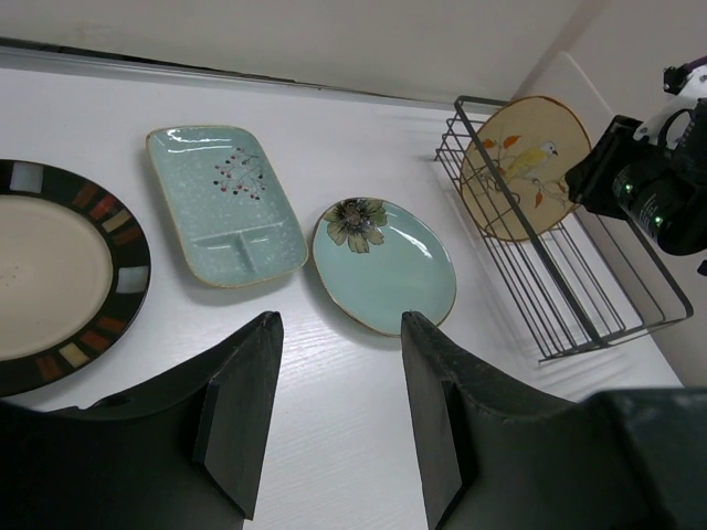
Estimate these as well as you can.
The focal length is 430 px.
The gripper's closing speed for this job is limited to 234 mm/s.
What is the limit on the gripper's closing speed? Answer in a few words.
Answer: 234 mm/s
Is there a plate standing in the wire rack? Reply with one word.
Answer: Yes
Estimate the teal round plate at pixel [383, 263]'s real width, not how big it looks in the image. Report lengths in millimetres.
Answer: 195 millimetres.
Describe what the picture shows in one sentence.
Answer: A gripper's two dark fingers reach over a white table holding several decorated plates and a metal wire dish rack, with part of another robotic device at the right.
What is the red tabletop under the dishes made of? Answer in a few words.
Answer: The tabletop is white, material unclear.
